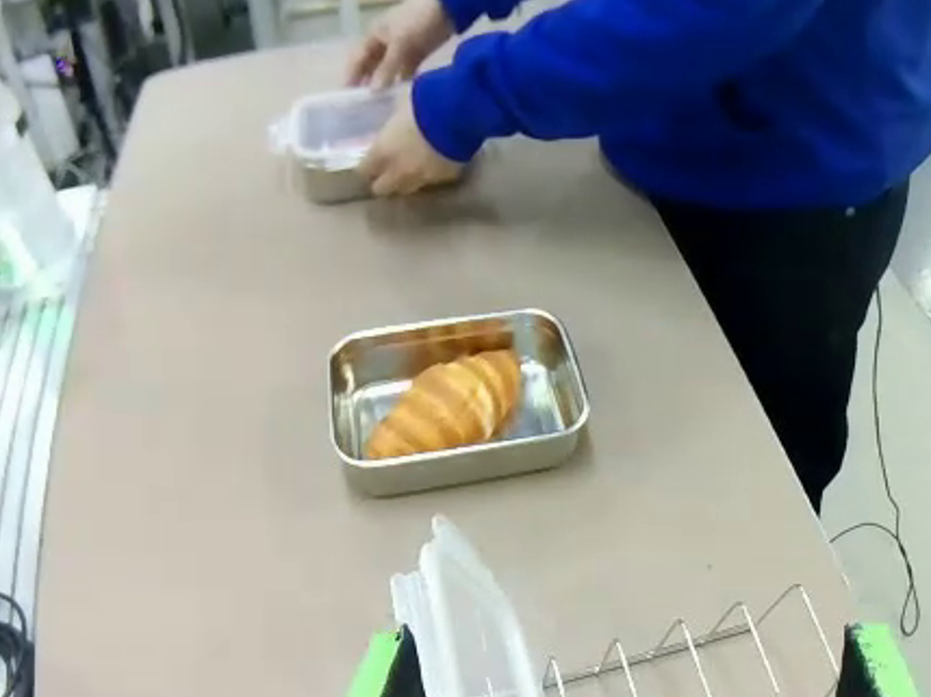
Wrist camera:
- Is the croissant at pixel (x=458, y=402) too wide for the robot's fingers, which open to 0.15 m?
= No
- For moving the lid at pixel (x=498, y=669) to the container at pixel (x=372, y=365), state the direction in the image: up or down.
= up
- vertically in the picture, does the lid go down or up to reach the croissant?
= up
